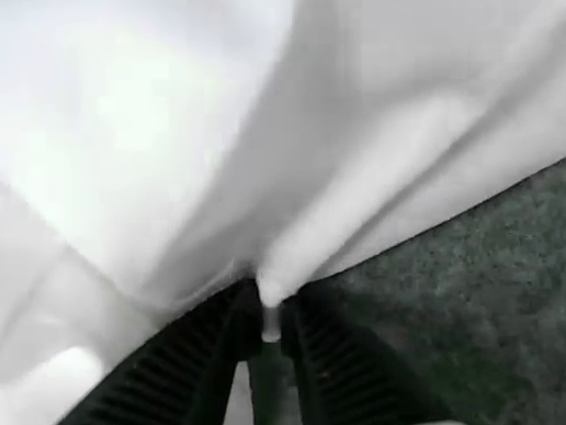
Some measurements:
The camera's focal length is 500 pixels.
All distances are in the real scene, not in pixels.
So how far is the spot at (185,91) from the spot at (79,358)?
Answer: Looks like 7.0cm.
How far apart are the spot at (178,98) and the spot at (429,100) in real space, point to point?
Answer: My estimate is 5.8cm.
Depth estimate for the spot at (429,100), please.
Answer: Approximately 11.5cm.
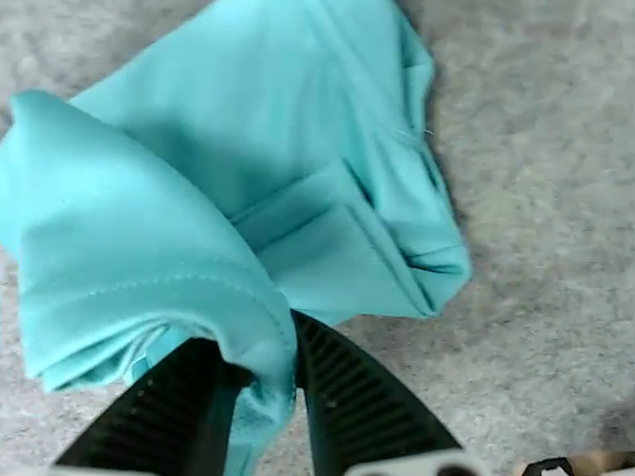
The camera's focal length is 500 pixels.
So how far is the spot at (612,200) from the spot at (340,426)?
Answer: Looks like 18.5cm.
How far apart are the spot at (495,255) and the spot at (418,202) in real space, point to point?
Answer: My estimate is 5.0cm.
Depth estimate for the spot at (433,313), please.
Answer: Approximately 22.1cm.
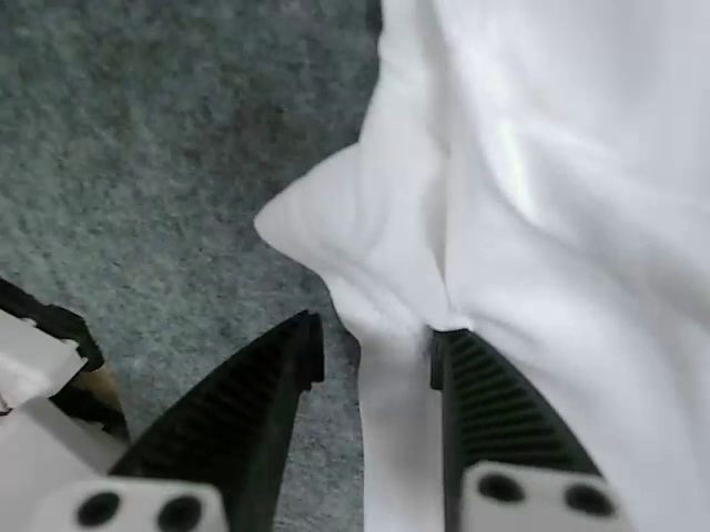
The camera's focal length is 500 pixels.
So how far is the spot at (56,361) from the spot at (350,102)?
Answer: Looks like 13.1cm.
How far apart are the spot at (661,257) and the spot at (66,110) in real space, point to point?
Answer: My estimate is 12.8cm.
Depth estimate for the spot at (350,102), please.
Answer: Approximately 9.4cm.
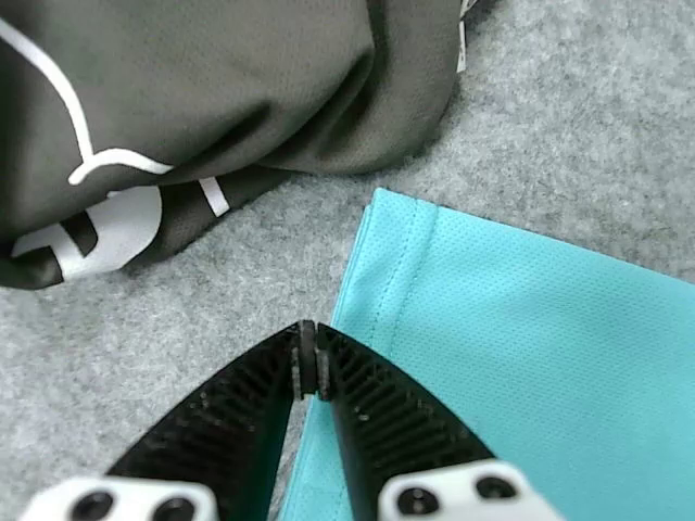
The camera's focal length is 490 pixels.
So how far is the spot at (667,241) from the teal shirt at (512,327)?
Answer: Looks like 5.9cm.
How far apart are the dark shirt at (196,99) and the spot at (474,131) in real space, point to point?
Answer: My estimate is 8.7cm.
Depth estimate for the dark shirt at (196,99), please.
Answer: Approximately 10.9cm.
